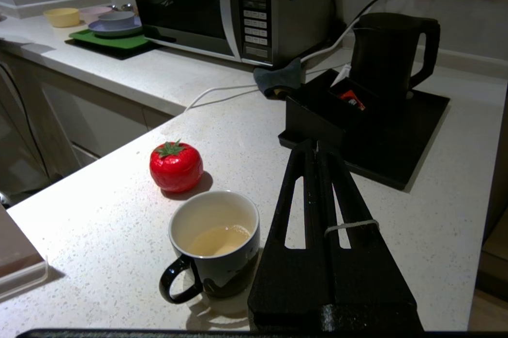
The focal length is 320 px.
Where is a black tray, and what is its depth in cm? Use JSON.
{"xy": [412, 130], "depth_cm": 62.8}
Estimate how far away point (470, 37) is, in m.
0.86
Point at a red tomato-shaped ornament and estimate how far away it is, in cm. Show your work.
Position in the image: (176, 166)
Endpoints: (149, 168), (202, 166)
Apparent size = √((202 - 149)² + (168 - 166)²) = 53 px
True size ≈ 7.4 cm
Distance from the camera = focal length · true size / apparent size = 320 · 7.4 / 53 = 44.7 cm
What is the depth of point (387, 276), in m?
0.07
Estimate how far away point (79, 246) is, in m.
0.41
